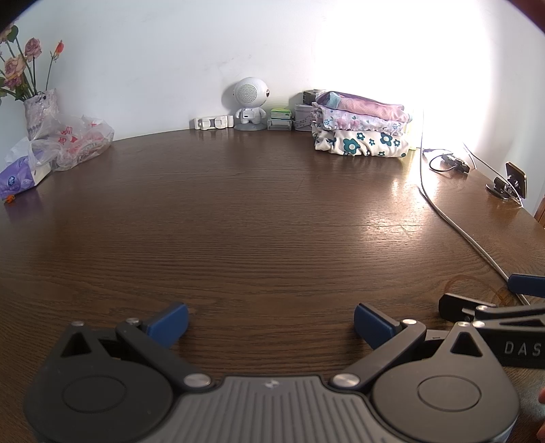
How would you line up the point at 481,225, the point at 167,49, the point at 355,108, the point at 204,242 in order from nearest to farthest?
the point at 204,242 → the point at 481,225 → the point at 355,108 → the point at 167,49

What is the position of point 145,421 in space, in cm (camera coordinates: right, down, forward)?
(-2.8, 4.0, 4.0)

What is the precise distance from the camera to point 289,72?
52.3 cm

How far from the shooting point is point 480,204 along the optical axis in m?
0.30

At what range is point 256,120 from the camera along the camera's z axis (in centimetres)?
55.3

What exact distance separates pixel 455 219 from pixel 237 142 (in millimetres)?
412

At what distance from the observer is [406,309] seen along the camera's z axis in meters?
0.16

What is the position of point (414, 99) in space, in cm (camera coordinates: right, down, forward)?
(39.8, -40.5, 53.3)

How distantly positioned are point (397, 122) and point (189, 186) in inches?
14.33

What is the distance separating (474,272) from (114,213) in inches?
15.99

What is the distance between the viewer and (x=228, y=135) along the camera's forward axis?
52.1 centimetres

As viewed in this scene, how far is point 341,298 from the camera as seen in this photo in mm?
171

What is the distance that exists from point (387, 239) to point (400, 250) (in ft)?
0.06

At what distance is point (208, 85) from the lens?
0.54 m

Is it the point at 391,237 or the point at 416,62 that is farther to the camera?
the point at 416,62

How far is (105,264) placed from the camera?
19.2 centimetres

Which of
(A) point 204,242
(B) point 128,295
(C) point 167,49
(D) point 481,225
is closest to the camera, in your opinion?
(B) point 128,295

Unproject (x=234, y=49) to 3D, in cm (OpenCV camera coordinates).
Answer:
(-9.7, -48.5, 48.1)

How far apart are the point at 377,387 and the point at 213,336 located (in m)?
0.11

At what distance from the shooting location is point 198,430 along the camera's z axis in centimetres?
4.0

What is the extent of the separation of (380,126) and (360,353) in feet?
1.27

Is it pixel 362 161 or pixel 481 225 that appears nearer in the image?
pixel 481 225

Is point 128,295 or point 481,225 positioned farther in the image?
point 481,225
